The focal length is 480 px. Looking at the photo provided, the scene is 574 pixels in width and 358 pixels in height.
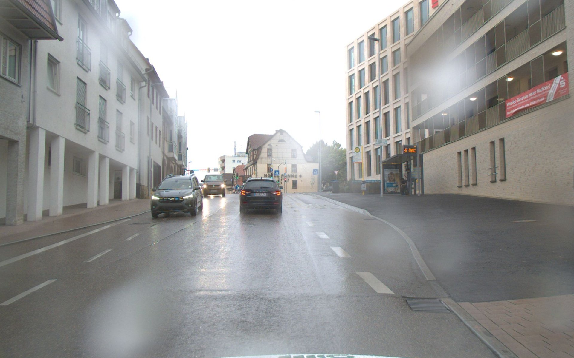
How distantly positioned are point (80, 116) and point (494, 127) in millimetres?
21258

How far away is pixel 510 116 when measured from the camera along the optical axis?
25.1 m

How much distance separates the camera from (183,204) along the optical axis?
19.3 meters

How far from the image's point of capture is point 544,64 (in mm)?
24679

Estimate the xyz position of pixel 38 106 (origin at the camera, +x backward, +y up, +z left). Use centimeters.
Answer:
(-1708, 236, 898)

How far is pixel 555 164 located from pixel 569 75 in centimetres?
368

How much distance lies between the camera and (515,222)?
14.5 meters

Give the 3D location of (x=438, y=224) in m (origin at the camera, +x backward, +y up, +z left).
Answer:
(-15.41, -1.46, -4.69)

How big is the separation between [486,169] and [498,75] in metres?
5.08

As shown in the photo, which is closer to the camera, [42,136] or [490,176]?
[42,136]

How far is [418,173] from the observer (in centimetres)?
3250

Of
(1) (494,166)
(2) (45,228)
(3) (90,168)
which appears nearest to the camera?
(2) (45,228)

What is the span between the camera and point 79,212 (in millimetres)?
20749

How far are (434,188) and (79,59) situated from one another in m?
25.2

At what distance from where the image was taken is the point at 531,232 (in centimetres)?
1201

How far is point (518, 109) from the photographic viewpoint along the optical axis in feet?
79.5

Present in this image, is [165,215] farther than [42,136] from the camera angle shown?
Yes

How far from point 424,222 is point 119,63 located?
19997mm

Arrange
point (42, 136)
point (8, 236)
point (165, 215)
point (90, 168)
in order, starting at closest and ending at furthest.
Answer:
point (8, 236), point (42, 136), point (165, 215), point (90, 168)

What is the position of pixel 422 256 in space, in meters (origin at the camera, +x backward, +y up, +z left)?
(-9.74, -1.55, -2.63)

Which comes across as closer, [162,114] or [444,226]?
[444,226]

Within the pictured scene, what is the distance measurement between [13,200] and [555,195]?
70.6 ft

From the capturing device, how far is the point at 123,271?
8017 mm
